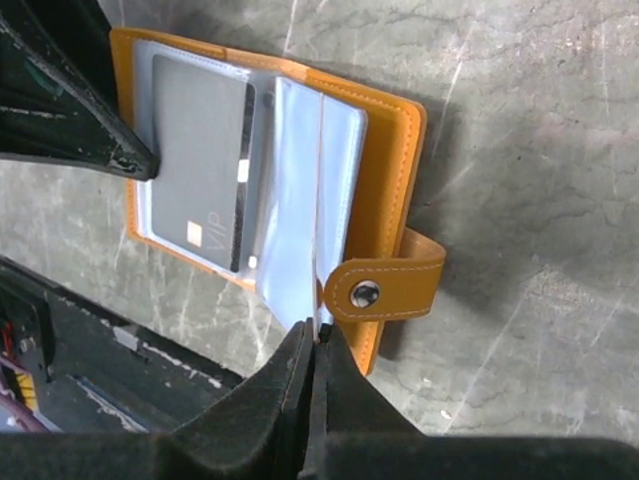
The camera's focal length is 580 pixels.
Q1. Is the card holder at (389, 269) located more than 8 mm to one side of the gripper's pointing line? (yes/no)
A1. Yes.

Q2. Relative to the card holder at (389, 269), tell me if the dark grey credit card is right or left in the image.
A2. left

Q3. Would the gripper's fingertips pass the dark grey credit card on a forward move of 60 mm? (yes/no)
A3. No.

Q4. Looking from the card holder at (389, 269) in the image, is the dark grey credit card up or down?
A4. up

